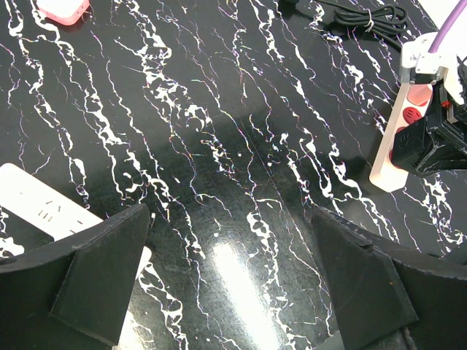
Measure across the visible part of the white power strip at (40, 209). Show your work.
True size: about 4.4 cm
Endpoints: (32, 224), (53, 190)
Size in pixels = sqrt((53 - 32)^2 + (224 - 190)^2) = 40 px
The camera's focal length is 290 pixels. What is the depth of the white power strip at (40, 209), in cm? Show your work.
Distance = focal length * true size / size in pixels = 290 * 4.4 / 40 = 31.9 cm
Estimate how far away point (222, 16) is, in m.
0.506
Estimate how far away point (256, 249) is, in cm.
40.3
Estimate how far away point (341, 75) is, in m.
0.520
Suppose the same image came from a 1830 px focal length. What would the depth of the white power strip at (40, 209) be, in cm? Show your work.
Distance = focal length * true size / size in pixels = 1830 * 4.4 / 40 = 201.3 cm
